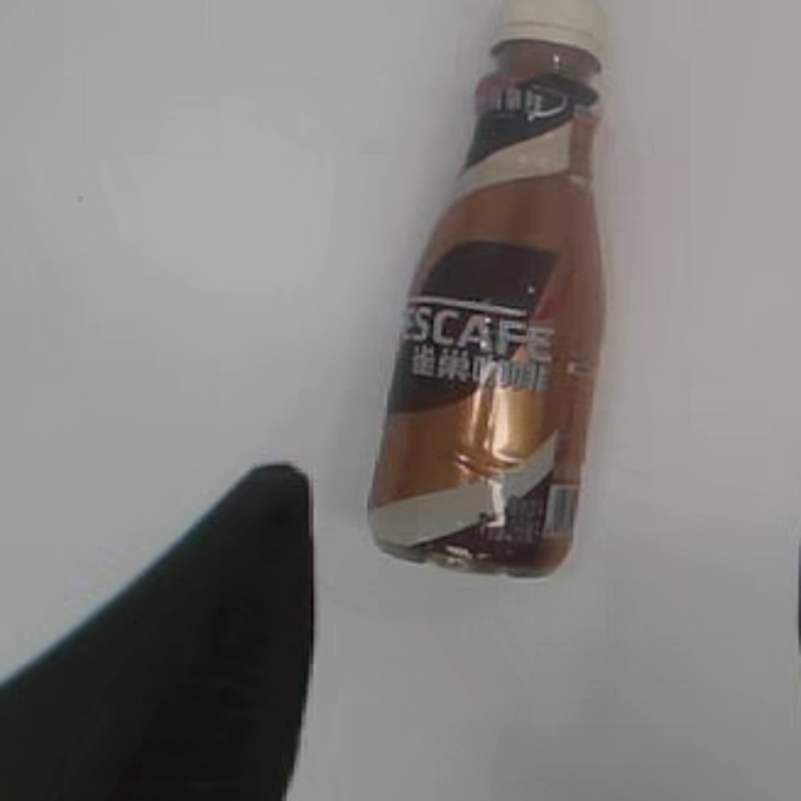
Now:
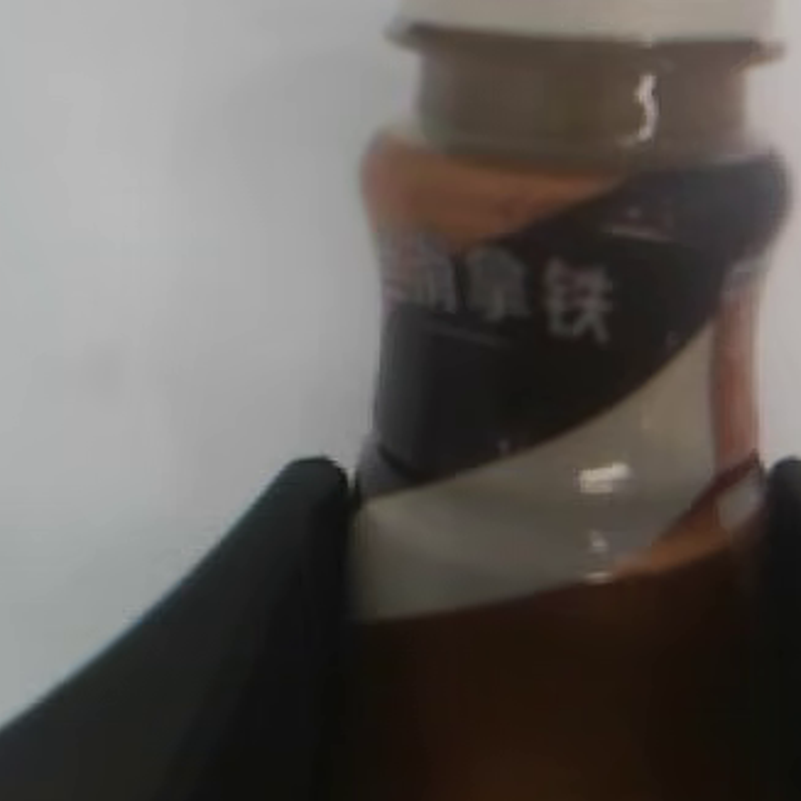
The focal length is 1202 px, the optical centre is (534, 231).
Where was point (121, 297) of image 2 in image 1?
[384, 122]
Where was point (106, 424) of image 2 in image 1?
[371, 174]
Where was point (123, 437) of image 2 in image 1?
[377, 180]
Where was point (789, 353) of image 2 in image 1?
[660, 176]
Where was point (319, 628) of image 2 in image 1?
on the gripper
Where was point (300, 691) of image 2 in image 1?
on the gripper
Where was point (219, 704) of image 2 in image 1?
on the gripper
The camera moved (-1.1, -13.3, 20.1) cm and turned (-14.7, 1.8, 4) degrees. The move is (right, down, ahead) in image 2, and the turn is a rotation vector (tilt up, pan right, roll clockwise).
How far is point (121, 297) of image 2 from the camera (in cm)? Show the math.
Same point in image 1: (384, 122)
Lens distortion: small
Without the rotation = (384, 122) rotated by (14.7, -1.8, -4) degrees = (316, -192)
Disparity in y = -192 - 297 = -489 px
Pixels from centre = -192 - 231 = -423 px
Depth = (focal length * move down - pixels from centre * move ahead) / disparity = (1202 * (-13.3) - (-423) * 20.1) / (-489) = (-15986.6 - (-8502.3)) / (-489) = -7484.3 / (-489) = 15.3 cm
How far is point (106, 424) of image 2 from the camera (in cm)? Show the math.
Same point in image 1: (371, 174)
Lens distortion: small
Without the rotation = (371, 174) rotated by (14.7, -1.8, -4) degrees = (309, -133)
Disparity in y = -133 - 424 = -557 px
Pixels from centre = -133 - 231 = -364 px
Depth = (focal length * move down - pixels from centre * move ahead) / disparity = (1202 * (-13.3) - (-364) * 20.1) / (-557) = (-15986.6 - (-7316.4)) / (-557) = -8670.2 / (-557) = 15.6 cm
